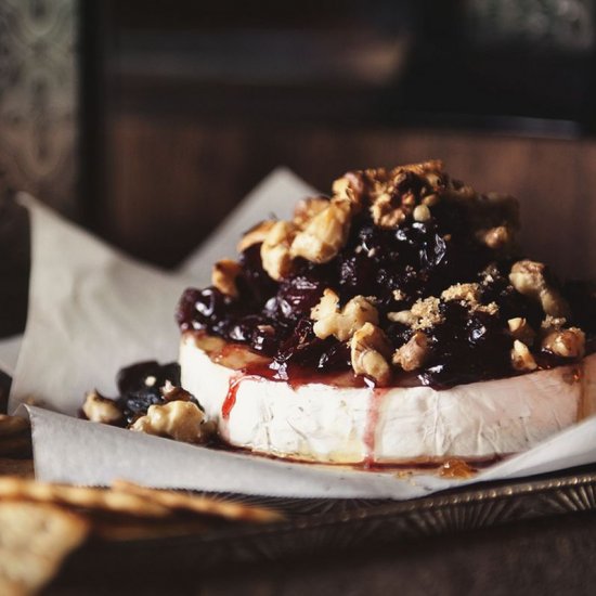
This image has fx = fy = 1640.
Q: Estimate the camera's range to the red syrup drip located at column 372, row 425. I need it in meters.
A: It's 0.496 m away.
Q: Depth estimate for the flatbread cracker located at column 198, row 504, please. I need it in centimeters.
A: Estimated at 42.3 cm.
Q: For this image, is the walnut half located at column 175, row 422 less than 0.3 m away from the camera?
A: no
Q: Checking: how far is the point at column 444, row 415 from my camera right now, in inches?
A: I'd estimate 19.4 in.
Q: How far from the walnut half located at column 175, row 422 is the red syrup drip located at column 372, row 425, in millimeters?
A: They're about 61 mm apart.
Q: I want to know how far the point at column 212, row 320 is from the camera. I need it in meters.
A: I'd estimate 0.547 m.
